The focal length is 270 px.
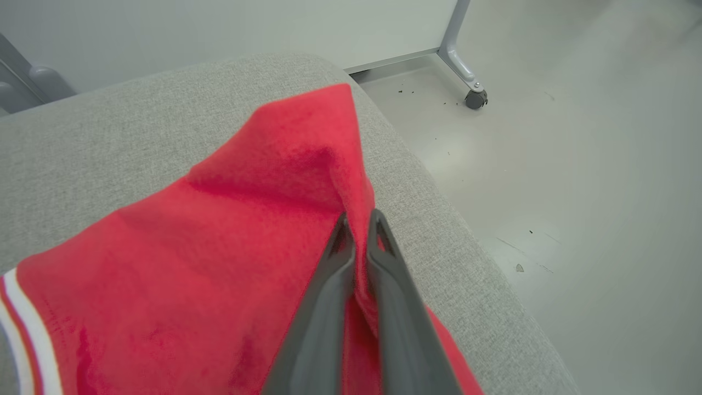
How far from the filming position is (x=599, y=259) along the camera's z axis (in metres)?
0.632

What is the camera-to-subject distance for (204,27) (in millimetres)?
500

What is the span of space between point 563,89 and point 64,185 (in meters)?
1.302

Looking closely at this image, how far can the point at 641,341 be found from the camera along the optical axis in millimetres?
545

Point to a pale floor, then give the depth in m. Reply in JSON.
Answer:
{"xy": [576, 165], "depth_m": 0.773}

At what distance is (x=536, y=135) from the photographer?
82.4 cm

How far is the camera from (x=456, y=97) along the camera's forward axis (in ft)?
2.886

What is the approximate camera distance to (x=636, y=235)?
673 millimetres

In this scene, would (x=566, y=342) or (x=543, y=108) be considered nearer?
(x=566, y=342)

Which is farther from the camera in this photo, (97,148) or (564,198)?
(564,198)

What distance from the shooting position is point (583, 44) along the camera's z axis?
1131 millimetres

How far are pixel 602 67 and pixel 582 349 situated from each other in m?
1.127

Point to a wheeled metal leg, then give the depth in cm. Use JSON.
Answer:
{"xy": [474, 99], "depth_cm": 83.4}

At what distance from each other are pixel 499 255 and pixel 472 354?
20.20 inches

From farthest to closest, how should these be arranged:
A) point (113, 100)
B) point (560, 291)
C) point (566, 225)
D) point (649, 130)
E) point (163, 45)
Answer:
1. point (649, 130)
2. point (566, 225)
3. point (560, 291)
4. point (163, 45)
5. point (113, 100)

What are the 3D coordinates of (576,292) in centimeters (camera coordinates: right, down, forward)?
(50.7, 21.7, 58.9)

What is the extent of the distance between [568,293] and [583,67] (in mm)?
974

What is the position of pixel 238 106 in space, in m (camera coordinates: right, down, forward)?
(-0.106, -0.085, 0.253)

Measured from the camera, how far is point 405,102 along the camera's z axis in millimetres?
848

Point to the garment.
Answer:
[219, 247]
